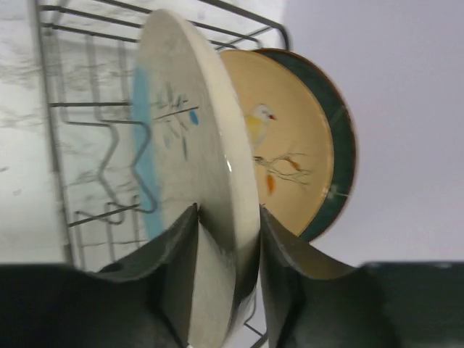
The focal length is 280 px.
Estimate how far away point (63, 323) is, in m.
0.035
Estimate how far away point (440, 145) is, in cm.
32.2
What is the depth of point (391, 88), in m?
0.363
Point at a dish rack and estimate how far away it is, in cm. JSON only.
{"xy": [119, 214], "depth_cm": 32.3}
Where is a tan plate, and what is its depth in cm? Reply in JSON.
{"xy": [288, 130], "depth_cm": 22.6}
